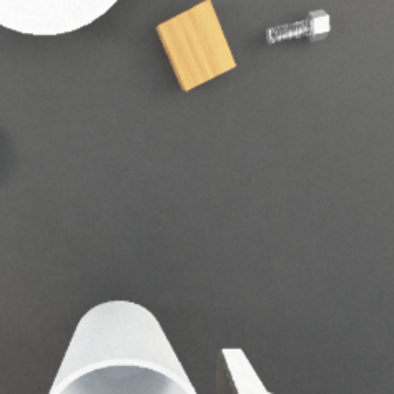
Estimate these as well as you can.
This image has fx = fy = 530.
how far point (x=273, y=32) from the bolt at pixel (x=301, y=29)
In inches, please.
0.6 inches

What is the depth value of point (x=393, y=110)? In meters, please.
0.320 meters

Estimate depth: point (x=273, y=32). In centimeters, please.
28.9 centimeters

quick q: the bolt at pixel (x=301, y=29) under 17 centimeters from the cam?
No

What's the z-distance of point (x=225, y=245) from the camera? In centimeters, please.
32.2 centimeters

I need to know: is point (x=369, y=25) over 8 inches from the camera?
Yes

